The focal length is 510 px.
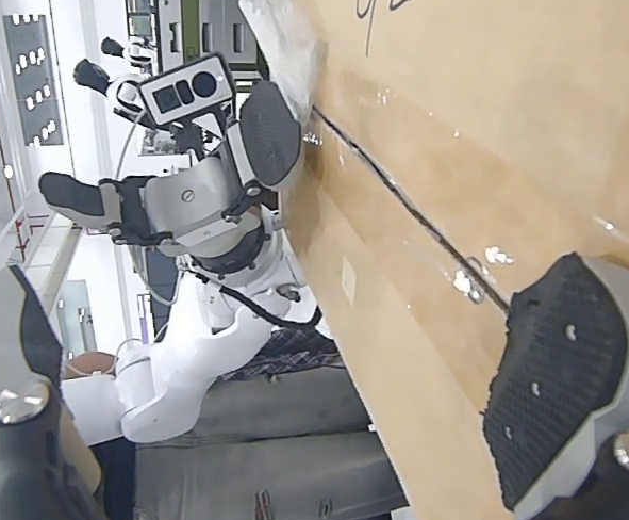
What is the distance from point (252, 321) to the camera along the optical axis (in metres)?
0.464

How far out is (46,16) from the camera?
6.208 m

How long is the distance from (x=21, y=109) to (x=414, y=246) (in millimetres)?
7680

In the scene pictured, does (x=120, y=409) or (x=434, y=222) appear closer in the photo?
(x=434, y=222)

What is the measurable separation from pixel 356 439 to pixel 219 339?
64.9cm

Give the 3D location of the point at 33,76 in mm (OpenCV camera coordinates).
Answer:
(-3720, -2403, 6382)

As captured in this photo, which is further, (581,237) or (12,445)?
(581,237)

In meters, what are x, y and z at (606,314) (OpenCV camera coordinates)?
(0.047, 0.009, 0.084)

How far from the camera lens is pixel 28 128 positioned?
21.385ft

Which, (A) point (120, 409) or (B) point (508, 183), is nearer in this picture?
(B) point (508, 183)

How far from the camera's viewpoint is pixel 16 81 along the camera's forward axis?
6.380 metres

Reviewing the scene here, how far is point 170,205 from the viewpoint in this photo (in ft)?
1.047

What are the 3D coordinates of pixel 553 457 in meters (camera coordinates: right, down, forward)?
(0.037, 0.031, 0.080)

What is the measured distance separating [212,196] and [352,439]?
0.831m

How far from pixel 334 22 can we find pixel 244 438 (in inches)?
35.01

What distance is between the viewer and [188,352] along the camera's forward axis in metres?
0.506

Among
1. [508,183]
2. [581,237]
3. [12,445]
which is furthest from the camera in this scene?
[508,183]

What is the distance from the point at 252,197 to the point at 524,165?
8.01 inches

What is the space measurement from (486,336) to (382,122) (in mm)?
87

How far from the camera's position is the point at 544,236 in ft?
0.372

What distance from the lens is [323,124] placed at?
253mm

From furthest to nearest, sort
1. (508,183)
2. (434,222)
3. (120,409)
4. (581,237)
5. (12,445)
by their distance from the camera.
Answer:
(120,409) > (434,222) > (508,183) > (581,237) > (12,445)

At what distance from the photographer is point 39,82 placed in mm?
6408
